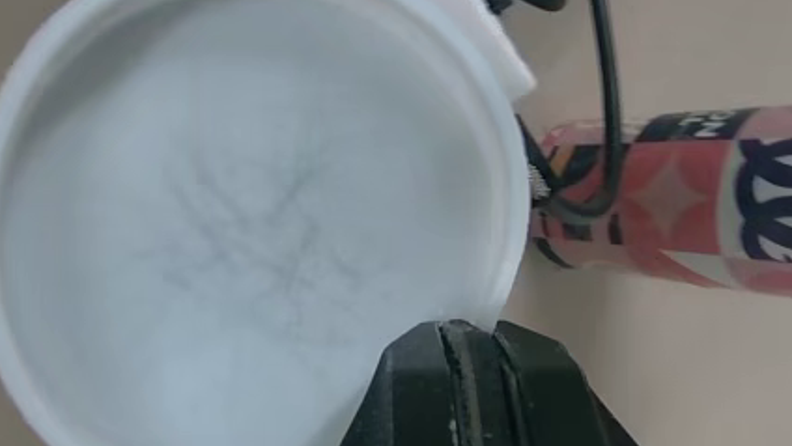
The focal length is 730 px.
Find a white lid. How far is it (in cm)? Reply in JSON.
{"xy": [249, 167], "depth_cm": 10.1}
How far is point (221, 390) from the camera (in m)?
0.10
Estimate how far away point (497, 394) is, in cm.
7.3
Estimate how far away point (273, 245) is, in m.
0.10
